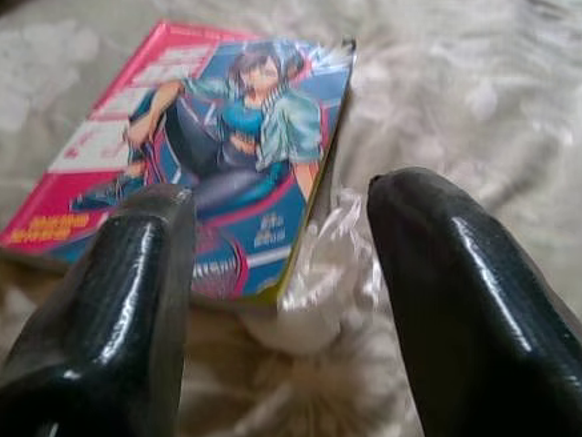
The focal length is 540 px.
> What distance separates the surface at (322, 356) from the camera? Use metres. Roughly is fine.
About 0.24 m.
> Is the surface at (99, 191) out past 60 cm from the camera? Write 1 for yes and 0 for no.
0
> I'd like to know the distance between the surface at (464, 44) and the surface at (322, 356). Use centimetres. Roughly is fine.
Best guess: 27 cm.
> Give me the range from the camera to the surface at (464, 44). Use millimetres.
It's about 399 mm away.
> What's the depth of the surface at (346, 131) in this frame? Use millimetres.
Looks like 335 mm.
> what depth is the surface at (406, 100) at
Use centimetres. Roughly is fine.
36 cm from the camera.
